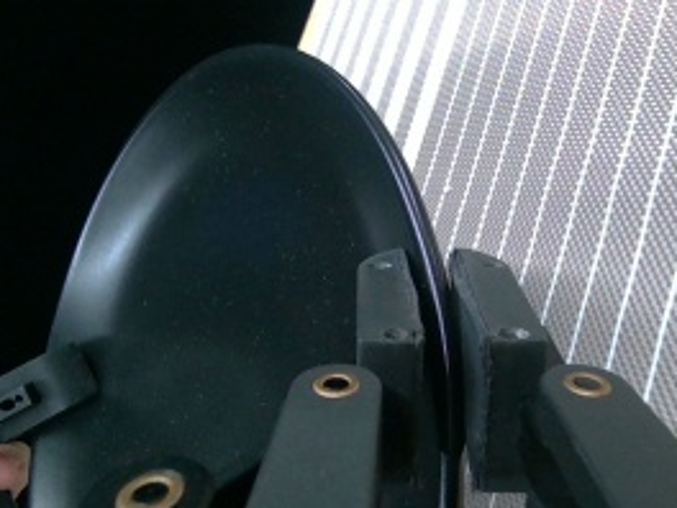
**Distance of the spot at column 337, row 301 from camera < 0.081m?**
No.

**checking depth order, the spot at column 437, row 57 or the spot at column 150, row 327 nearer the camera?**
spot at column 150, row 327

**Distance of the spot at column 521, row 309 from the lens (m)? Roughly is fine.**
0.08

